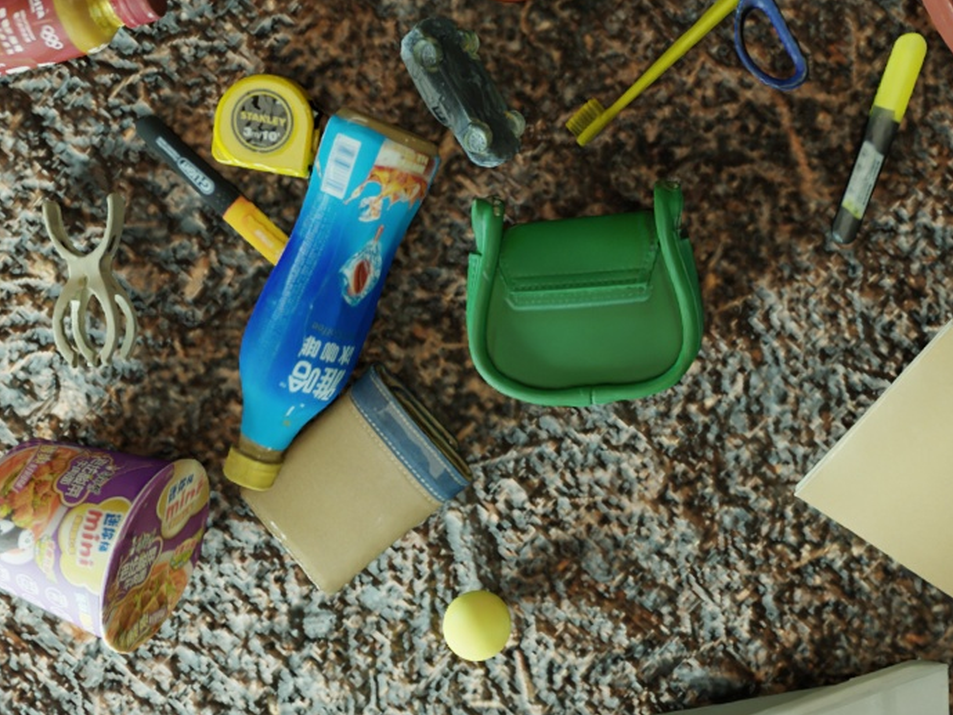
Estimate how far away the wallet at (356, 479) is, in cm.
74.5
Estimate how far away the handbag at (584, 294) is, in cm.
70.7
